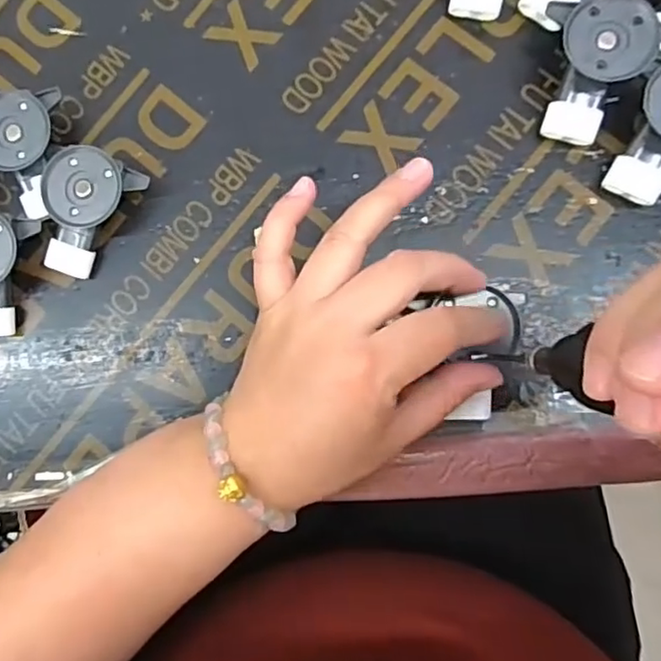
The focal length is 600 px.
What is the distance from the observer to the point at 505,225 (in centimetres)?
33.3

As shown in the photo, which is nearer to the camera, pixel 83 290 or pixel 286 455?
pixel 286 455

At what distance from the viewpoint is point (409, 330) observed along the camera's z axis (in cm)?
24.5

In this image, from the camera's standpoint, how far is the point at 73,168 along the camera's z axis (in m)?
0.292

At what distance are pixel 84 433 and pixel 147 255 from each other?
0.340 ft

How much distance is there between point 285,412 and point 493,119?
0.199 m

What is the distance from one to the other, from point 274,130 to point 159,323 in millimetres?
125

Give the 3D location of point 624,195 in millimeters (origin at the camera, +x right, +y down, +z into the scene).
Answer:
(145, -70, 335)

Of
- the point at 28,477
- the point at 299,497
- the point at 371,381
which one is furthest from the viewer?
the point at 28,477

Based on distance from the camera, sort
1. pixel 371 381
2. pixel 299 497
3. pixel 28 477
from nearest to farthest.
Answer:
1. pixel 371 381
2. pixel 299 497
3. pixel 28 477

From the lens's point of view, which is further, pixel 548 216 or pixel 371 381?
pixel 548 216

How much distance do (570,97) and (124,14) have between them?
9.69 inches

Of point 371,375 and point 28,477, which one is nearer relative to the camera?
point 371,375

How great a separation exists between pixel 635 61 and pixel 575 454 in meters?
0.192

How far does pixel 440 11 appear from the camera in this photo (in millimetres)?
337

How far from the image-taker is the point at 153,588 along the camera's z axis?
0.899 ft

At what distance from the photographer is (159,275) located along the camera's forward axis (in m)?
0.318

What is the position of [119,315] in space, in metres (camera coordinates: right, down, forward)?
(-0.119, -0.009, 0.315)

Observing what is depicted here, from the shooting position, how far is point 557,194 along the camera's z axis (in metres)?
0.335

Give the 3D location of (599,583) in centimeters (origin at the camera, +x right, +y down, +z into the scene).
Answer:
(17.6, 17.0, 45.2)

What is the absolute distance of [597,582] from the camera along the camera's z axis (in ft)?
1.479

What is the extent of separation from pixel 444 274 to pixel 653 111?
14.0 centimetres

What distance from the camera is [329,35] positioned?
0.333 m
